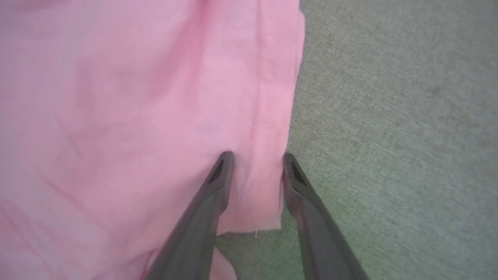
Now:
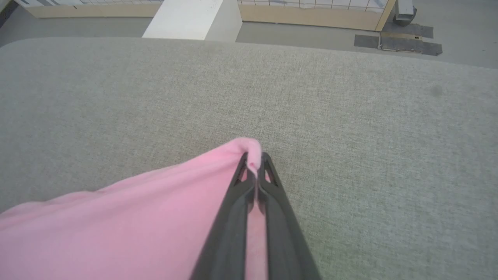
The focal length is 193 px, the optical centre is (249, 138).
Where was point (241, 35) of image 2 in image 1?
out of view
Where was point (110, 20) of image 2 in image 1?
out of view
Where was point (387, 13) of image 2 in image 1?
out of view
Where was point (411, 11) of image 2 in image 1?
out of view
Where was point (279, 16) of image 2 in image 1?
out of view
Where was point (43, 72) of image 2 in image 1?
out of view
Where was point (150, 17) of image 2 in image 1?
out of view
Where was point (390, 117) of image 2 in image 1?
out of view
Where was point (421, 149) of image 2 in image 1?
out of view
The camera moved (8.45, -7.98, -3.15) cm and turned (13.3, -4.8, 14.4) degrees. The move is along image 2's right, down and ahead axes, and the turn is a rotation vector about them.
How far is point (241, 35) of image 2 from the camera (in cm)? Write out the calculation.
Match in image 1: out of view, so can't triangulate
Depth by eye ≈ 70.8 cm
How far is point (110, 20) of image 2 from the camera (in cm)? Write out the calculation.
Match in image 1: out of view, so can't triangulate
Depth by eye ≈ 88.1 cm
